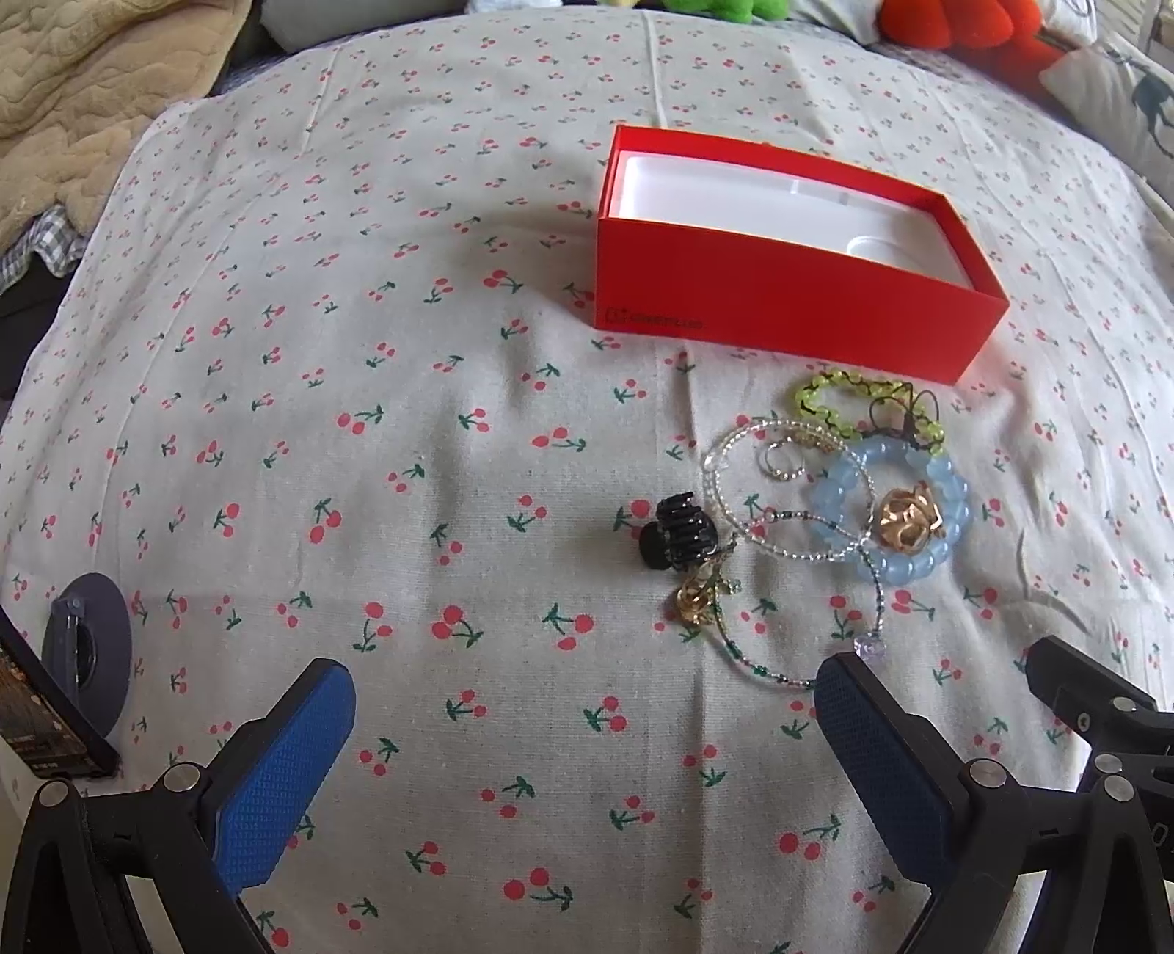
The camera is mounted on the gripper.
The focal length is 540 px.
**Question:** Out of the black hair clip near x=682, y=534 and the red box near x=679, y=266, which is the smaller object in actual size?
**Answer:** black hair clip

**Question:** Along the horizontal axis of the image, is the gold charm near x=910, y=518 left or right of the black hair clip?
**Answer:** right

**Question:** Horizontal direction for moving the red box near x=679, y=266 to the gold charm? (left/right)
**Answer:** right

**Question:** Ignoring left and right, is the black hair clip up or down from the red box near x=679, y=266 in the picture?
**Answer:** down

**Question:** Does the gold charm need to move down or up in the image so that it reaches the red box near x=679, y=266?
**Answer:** up

